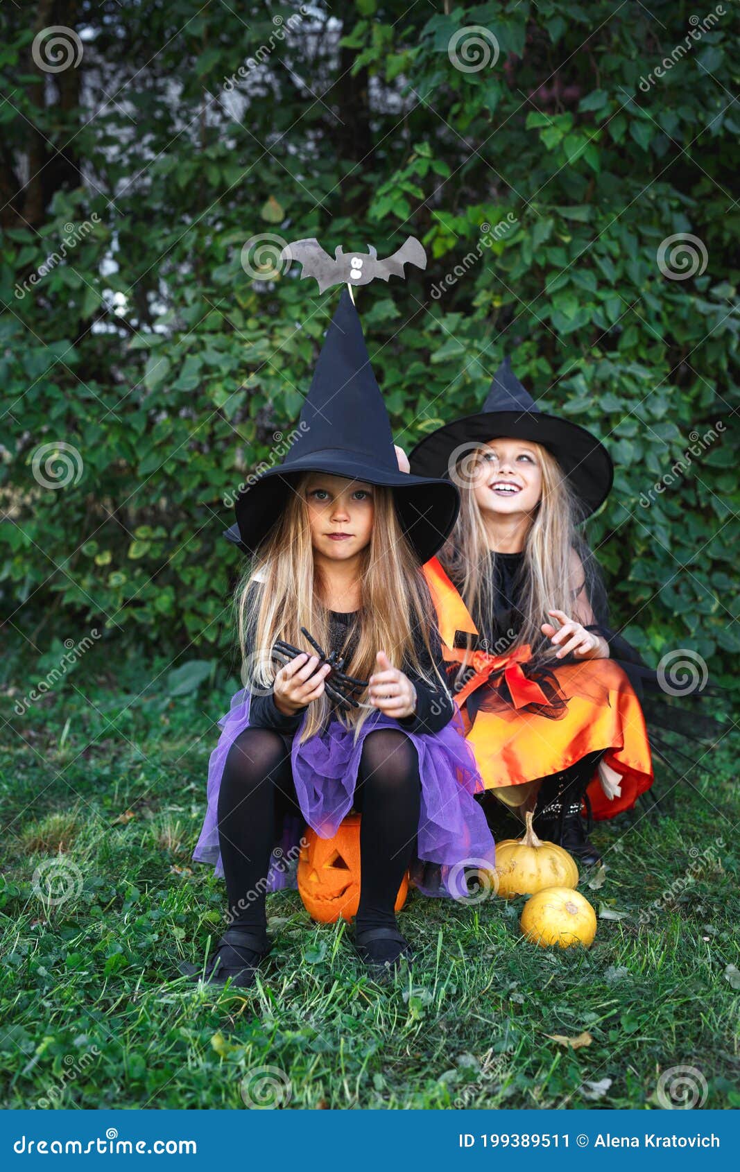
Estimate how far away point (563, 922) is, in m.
2.221
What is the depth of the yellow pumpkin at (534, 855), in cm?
246.3
